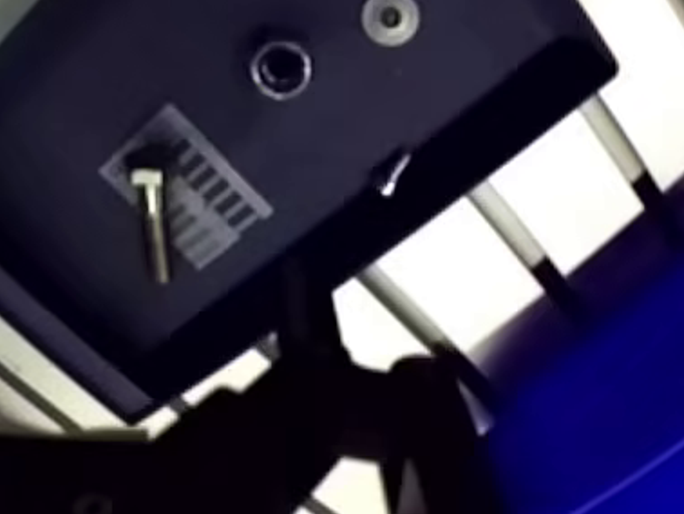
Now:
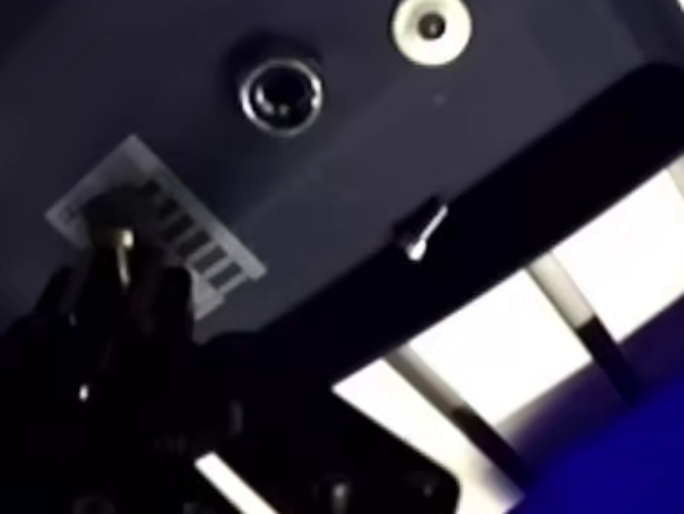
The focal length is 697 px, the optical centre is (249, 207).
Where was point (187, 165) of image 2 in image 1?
[211, 127]
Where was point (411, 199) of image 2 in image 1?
[382, 150]
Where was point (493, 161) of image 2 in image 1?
[443, 119]
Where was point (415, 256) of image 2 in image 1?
[386, 193]
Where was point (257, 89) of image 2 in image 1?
[263, 64]
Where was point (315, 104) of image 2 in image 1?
[306, 75]
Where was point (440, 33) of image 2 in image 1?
[397, 22]
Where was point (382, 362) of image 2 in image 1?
[368, 294]
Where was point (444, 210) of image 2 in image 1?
[407, 157]
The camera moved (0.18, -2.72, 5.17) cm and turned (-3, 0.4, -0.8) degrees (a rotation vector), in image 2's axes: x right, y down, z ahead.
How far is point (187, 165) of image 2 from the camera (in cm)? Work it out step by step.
In image 1: (211, 127)
Lens distortion: small
Corrected for the turn = (211, 127) rotated by (3, -0.4, 0.8) degrees = (207, 89)
Disparity in y = 89 - 165 = -76 px
Pixels from centre = 89 - 207 = -118 px
Depth = (focal length * move down - pixels from centre * move ahead) / disparity = (697 * (-2.72) - (-118) * 5.17) / (-76) = (-1895.84 - (-610.06)) / (-76) = -1285.78 / (-76) = 16.9 cm
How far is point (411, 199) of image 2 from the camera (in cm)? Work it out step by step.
In image 1: (382, 150)
Lens distortion: small
Corrected for the turn = (382, 150) rotated by (3, -0.4, 0.8) degrees = (379, 115)
Disparity in y = 115 - 199 = -84 px
Pixels from centre = 115 - 207 = -92 px
Depth = (focal length * move down - pixels from centre * move ahead) / disparity = (697 * (-2.72) - (-92) * 5.17) / (-84) = (-1895.84 - (-475.64)) / (-84) = -1420.2 / (-84) = 16.9 cm
